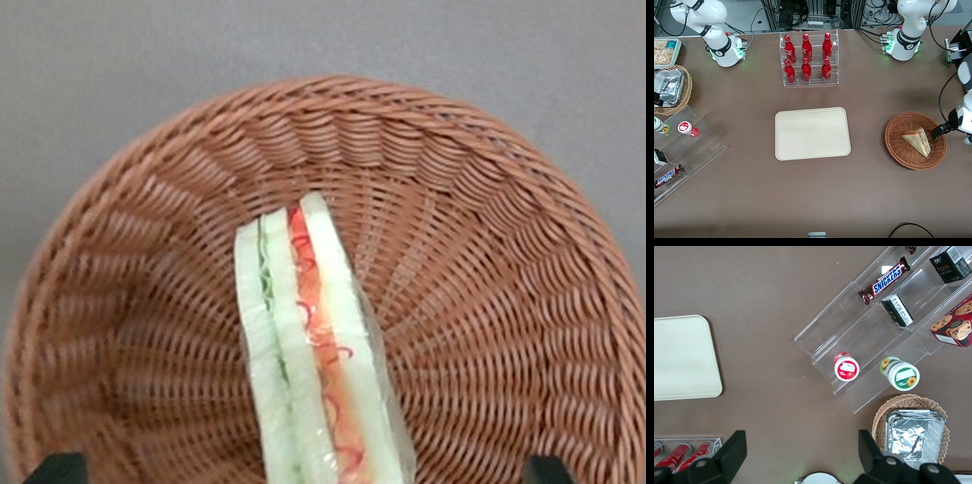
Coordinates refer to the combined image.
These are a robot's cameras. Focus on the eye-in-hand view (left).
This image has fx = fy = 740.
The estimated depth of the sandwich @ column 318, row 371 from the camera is 28.4cm.
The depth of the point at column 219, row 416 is 37.4cm.
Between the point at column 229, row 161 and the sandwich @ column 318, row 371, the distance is 11.5cm.
